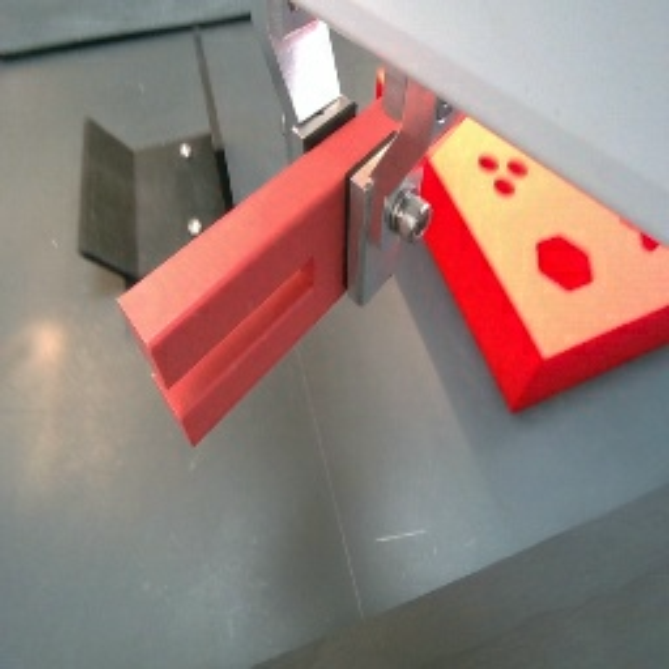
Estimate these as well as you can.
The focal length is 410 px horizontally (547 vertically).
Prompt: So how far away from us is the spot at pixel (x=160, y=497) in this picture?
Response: 9.2in

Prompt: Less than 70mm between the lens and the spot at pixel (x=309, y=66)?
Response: no

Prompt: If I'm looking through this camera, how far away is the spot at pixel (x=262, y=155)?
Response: 14.6in

